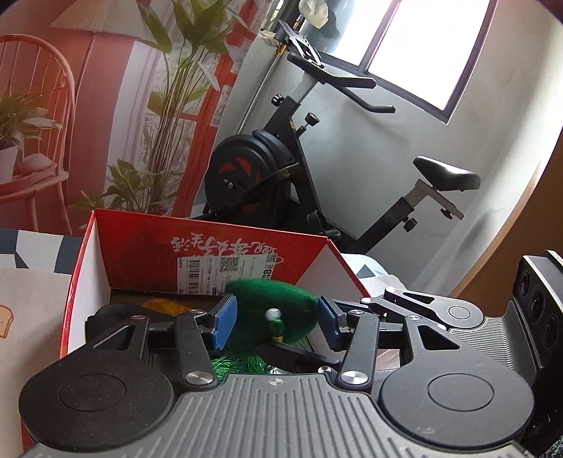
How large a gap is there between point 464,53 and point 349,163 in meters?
0.892

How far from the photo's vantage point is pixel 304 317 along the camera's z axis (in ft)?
0.490

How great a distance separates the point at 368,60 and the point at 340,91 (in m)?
0.332

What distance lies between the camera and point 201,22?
0.502 m

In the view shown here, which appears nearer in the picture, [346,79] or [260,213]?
[346,79]

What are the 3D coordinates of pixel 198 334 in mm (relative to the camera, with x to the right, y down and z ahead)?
(-27, 33, 83)

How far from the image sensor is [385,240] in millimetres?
1149

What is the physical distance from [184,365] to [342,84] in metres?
0.778

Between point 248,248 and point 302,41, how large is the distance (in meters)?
0.990

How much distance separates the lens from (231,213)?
122.7 centimetres

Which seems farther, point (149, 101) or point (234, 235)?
point (149, 101)

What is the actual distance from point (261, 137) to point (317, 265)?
821 mm

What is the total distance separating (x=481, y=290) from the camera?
46.4 cm

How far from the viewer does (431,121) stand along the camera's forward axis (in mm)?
899

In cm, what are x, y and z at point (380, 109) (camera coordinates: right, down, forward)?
(43.4, -53.4, 94.5)

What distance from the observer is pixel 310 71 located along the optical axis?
0.677 metres

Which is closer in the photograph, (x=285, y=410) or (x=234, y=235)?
(x=285, y=410)

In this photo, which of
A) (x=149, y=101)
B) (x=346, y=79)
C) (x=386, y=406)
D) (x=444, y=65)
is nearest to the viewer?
(x=386, y=406)

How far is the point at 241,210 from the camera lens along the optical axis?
1.189 metres

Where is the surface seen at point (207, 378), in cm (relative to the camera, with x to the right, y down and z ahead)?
(-1.8, 3.6, 5.9)

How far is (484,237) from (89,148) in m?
1.083

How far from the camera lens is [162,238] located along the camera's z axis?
27.4cm

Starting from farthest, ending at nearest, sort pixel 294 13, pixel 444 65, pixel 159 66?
pixel 294 13
pixel 444 65
pixel 159 66
